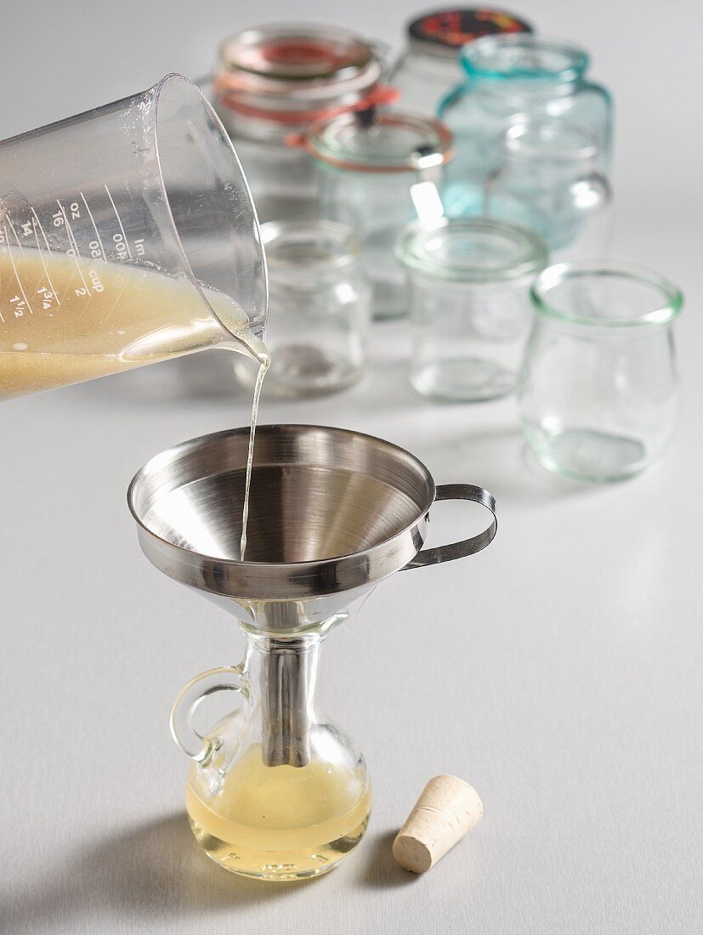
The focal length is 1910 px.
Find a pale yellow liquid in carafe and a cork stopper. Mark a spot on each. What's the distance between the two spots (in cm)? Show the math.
Pale yellow liquid in carafe: pixel (280, 817), depth ≈ 72.9 cm
Cork stopper: pixel (437, 823), depth ≈ 74.7 cm
Offset across the image ≈ 6.1 cm
Depth offset = 74.7 - 72.9 = 1.8 cm
Distance = √(offset across the image² + depth offset²) = √(6.1² + 1.8²) = 6.4 cm
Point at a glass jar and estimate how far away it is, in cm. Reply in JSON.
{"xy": [599, 370], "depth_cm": 102.6}
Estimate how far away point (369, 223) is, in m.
1.190
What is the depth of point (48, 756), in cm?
79.9
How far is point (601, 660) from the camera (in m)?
0.865
